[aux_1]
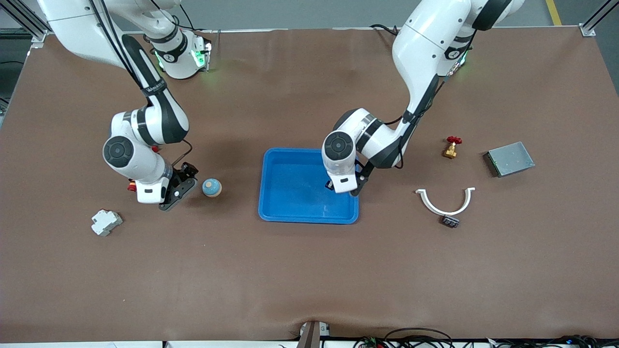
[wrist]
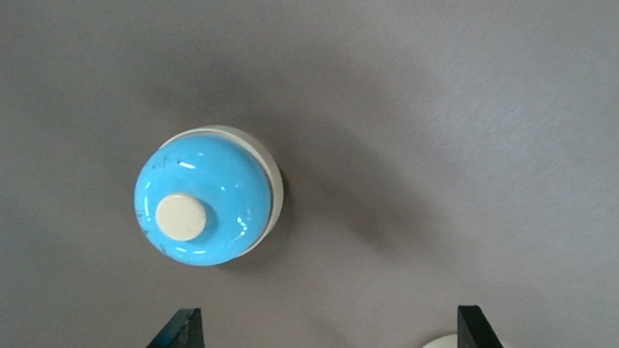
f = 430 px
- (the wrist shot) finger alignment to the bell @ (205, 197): 0.050 meters left / 0.042 meters up
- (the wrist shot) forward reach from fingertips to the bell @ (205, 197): 0.014 meters
